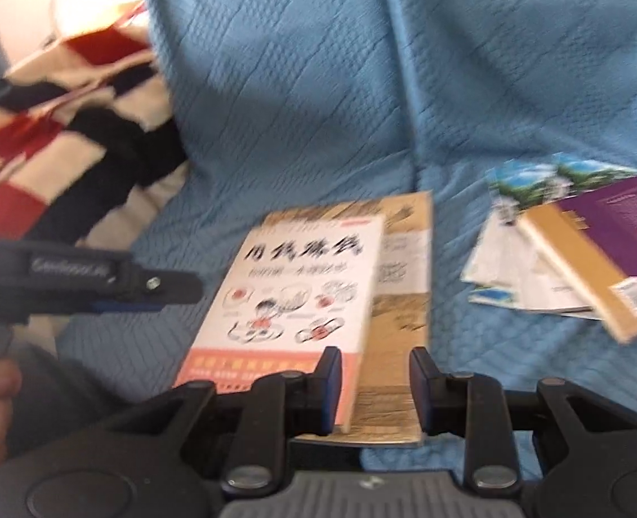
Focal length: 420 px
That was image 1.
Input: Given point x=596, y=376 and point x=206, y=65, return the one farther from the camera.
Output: point x=206, y=65
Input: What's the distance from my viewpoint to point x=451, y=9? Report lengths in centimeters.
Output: 32.6
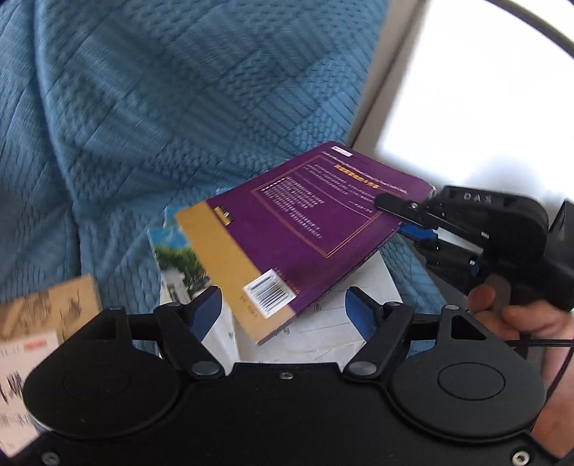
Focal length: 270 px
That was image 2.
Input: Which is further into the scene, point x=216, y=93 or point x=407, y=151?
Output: point x=407, y=151
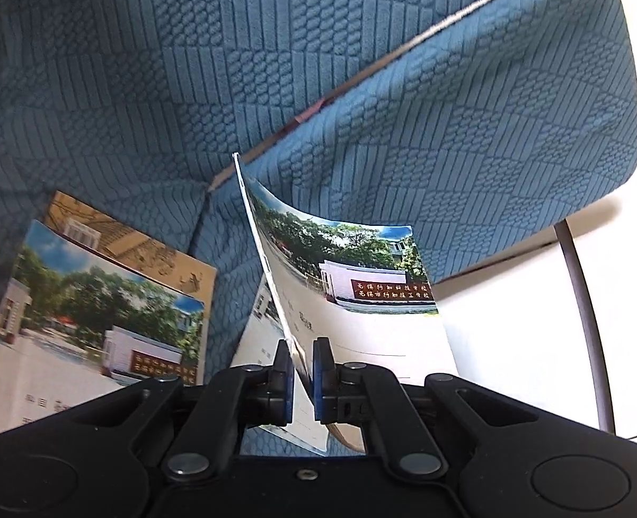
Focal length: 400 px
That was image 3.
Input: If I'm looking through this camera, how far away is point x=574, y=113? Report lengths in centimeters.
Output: 36.8
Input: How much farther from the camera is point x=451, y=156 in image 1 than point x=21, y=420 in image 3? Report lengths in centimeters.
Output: 25.2
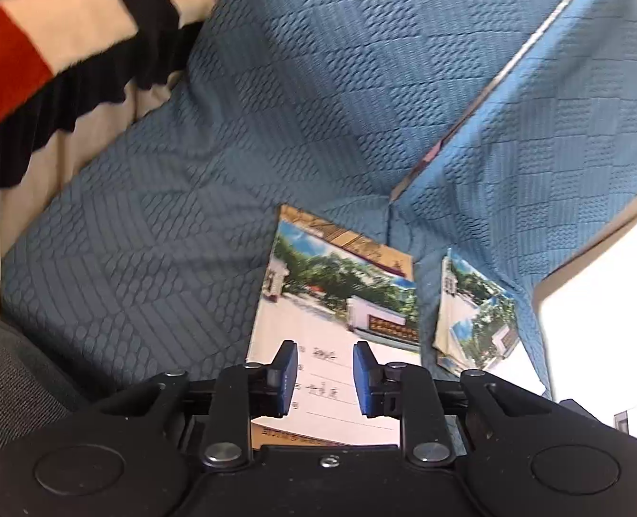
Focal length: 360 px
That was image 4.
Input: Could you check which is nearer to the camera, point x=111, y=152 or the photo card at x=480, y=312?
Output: point x=111, y=152
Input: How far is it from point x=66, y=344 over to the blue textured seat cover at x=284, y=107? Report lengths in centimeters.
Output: 38.6
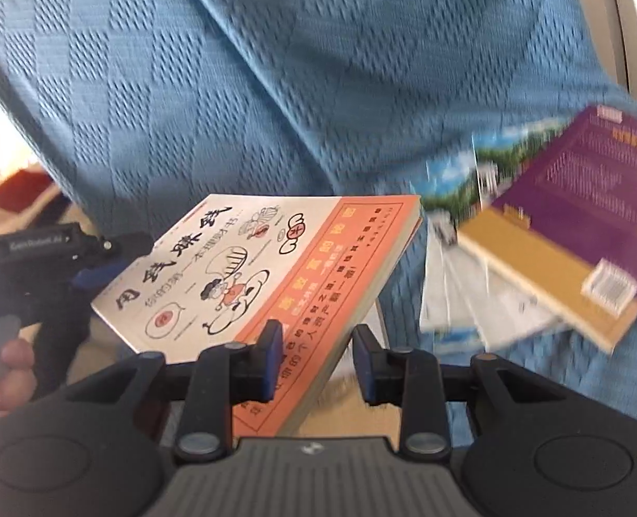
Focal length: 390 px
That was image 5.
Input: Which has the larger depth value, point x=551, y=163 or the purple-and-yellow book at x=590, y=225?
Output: point x=551, y=163
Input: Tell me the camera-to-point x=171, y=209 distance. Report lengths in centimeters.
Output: 45.4
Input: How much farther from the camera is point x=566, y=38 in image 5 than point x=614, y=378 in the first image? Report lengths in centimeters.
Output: 5.8
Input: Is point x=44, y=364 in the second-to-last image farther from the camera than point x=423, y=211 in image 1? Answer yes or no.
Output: No
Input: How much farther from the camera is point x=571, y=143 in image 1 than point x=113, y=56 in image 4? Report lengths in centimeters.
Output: 11.3
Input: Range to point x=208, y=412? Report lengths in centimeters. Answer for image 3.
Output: 7.7
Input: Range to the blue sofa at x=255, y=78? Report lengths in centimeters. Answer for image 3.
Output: 35.4
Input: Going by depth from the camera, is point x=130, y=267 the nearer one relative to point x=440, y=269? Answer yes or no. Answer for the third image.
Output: Yes
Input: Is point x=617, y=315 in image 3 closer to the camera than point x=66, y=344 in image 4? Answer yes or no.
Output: No
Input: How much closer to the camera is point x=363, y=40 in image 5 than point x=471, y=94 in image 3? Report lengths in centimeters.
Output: 6.8
